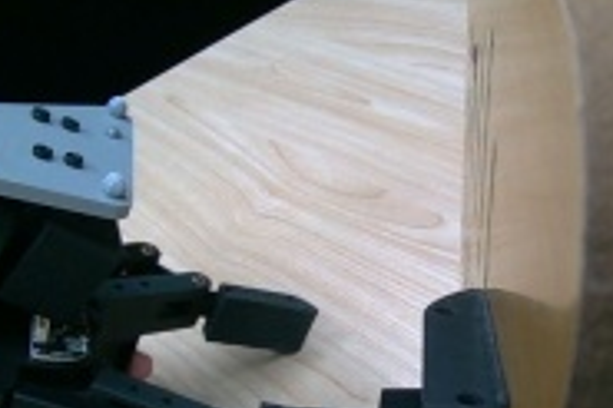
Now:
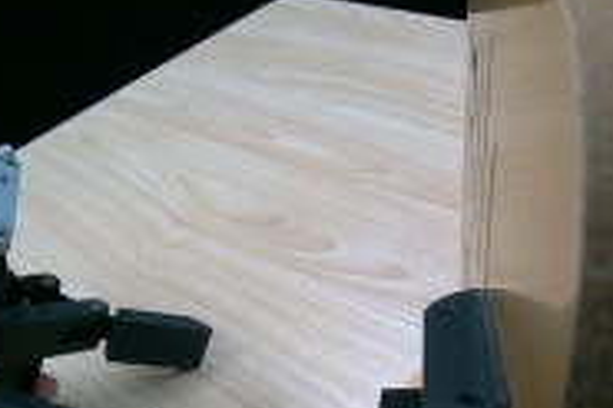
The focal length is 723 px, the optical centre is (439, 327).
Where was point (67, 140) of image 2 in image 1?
[151, 100]
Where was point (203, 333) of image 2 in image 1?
[309, 314]
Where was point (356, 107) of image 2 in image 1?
[459, 74]
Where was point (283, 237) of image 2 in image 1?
[386, 211]
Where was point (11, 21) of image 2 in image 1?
out of view
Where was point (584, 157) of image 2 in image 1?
on the gripper
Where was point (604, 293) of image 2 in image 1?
on the gripper
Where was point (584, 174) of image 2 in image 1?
on the gripper
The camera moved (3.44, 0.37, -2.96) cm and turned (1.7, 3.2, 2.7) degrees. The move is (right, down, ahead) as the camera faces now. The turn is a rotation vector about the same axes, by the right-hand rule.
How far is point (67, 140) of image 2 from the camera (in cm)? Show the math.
Same point in image 1: (151, 100)
Lens distortion: small
With the camera's turn undone = (151, 100) rotated by (-1.7, -3.2, -2.7) degrees = (96, 133)
Disparity in x = 96 - 67 = 29 px
Pixels from centre = 96 - 439 = -343 px
Depth = (focal length * move right - pixels from centre * move ahead) / disparity = (723 * 3.44 - (-343) * (-2.96)) / 29 = (2487.12 - 1015.28) / 29 = 1471.84 / 29 = 50.8 cm
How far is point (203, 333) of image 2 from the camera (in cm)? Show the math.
Same point in image 1: (309, 314)
Lens distortion: small
With the camera's turn undone = (309, 314) rotated by (-1.7, -3.2, -2.7) degrees = (267, 343)
Disparity in x = 267 - 203 = 64 px
Pixels from centre = 267 - 439 = -172 px
Depth = (focal length * move right - pixels from centre * move ahead) / disparity = (723 * 3.44 - (-172) * (-2.96)) / 64 = (2487.12 - 509.12) / 64 = 1978 / 64 = 30.9 cm
